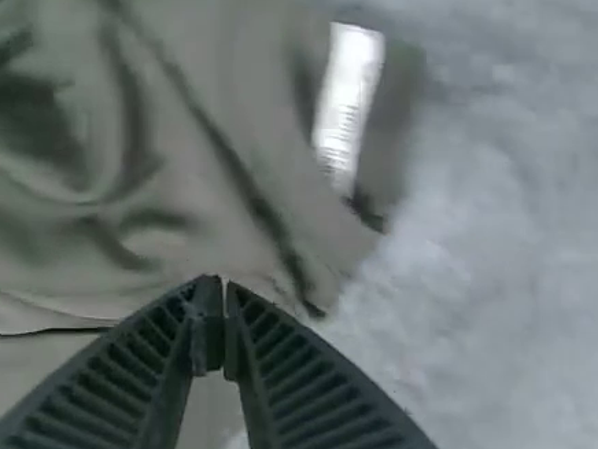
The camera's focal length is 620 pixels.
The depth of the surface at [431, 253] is 218 millimeters.
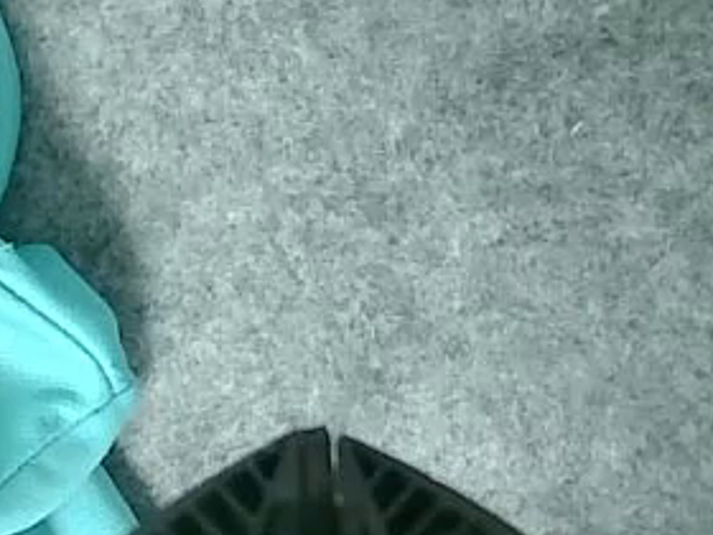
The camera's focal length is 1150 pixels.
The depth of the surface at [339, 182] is 240 millimeters.
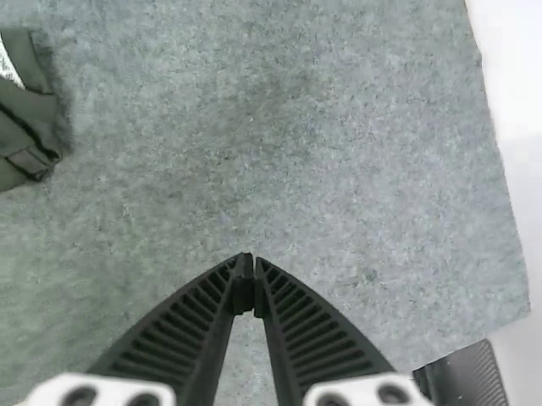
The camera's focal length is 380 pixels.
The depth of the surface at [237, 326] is 315 millimeters.
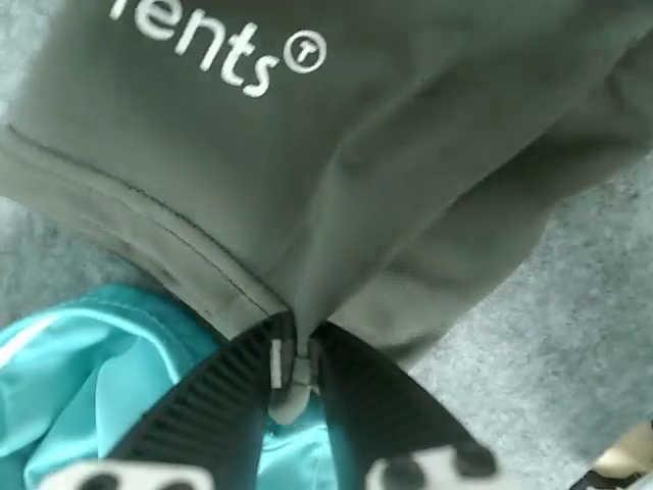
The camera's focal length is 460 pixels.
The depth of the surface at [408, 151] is 138 millimeters.
